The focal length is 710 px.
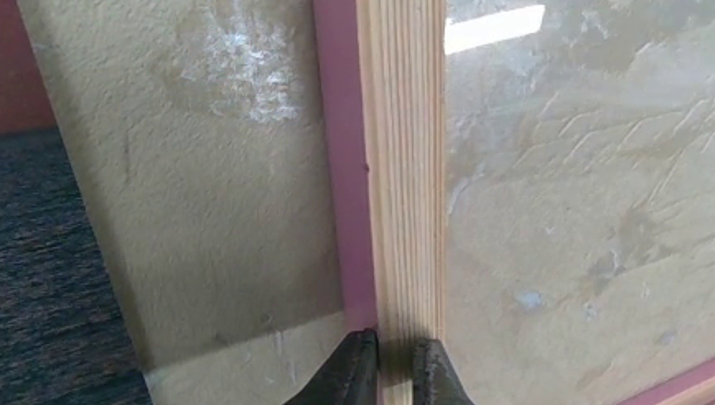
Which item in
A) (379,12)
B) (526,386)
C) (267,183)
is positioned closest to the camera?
(379,12)

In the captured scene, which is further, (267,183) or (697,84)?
(697,84)

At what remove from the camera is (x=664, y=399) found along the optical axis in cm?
23.3

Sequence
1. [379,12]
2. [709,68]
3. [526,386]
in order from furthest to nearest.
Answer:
[526,386], [709,68], [379,12]

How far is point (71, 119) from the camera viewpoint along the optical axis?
4.66 inches

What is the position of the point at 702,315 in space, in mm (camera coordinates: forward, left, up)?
(225, -116, -38)

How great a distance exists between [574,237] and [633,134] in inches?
1.20

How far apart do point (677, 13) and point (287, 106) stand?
9.4cm

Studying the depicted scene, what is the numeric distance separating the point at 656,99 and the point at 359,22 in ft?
0.297

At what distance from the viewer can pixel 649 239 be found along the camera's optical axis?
19.4cm

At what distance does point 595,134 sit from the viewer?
6.52 inches

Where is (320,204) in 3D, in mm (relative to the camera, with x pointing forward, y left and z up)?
(144, 7, -1)

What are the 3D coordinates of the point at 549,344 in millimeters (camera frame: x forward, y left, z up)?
(197, -55, -41)

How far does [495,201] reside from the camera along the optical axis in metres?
0.163

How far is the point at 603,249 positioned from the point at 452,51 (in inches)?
3.18

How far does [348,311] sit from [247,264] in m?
0.026

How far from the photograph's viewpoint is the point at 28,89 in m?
0.108

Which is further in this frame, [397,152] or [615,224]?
[615,224]

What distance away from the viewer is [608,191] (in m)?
0.177

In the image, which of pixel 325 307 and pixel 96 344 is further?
pixel 325 307

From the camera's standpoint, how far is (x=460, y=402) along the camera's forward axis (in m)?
0.102

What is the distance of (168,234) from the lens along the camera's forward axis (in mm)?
134
